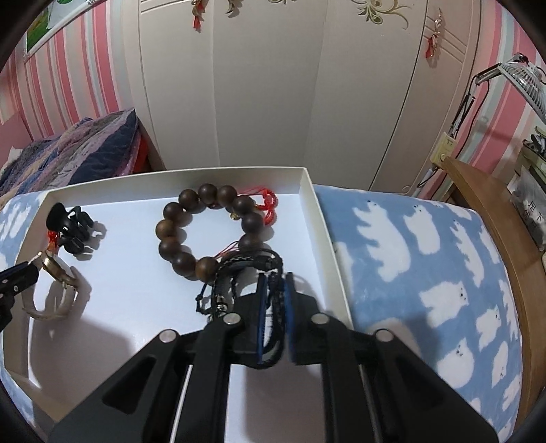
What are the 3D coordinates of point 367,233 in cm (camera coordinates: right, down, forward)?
(9.1, 0.9, 19.0)

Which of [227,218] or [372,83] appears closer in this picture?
[227,218]

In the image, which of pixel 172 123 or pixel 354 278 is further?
pixel 172 123

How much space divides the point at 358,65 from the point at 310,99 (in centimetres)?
25.4

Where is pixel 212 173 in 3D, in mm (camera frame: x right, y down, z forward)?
(-56, -47, 183)

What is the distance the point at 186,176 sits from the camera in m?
0.18

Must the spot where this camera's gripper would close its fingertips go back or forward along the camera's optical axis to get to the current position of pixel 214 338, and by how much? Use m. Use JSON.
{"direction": "back", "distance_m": 0.066}

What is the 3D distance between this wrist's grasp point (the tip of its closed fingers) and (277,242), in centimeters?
5.3

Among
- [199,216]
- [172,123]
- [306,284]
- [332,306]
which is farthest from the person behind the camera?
[172,123]

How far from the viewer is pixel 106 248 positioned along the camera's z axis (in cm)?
15.5

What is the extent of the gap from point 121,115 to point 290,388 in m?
1.44

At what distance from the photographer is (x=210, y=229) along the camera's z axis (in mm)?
179

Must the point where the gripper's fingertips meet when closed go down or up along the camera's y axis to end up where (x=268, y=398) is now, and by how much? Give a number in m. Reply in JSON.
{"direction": "down", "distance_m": 0.078}

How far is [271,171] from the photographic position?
19.0cm

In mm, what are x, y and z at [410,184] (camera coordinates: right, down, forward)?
(813, -239, 1045)

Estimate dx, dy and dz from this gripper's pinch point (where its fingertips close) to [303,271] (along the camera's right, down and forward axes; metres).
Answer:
(0.022, 0.000, 0.034)

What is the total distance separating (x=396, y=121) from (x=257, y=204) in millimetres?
915

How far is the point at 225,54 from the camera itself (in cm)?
57.0

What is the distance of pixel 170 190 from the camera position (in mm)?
190

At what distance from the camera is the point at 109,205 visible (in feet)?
0.60

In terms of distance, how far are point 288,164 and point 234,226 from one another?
34.02 inches

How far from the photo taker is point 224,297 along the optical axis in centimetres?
14.0

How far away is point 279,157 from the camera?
3.137ft

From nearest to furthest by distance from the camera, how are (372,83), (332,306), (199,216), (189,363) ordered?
(189,363) → (332,306) → (199,216) → (372,83)

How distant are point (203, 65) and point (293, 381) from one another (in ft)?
2.96

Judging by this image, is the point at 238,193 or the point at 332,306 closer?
the point at 332,306

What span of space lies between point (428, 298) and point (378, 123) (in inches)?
34.59
